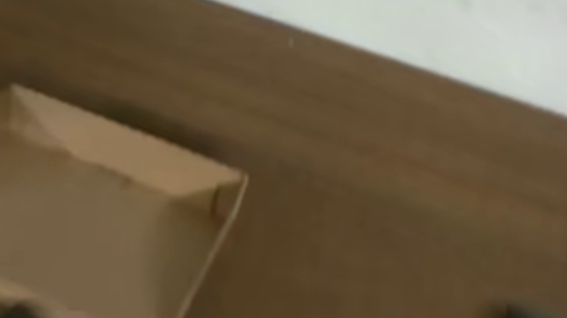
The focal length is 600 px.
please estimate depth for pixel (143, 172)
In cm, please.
45.0 cm
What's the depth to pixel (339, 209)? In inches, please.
20.1 in
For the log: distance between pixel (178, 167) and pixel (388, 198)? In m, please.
0.189 m
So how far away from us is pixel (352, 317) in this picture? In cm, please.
46.7 cm
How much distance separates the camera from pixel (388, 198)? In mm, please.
521 mm
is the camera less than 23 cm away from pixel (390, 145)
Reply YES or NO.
NO
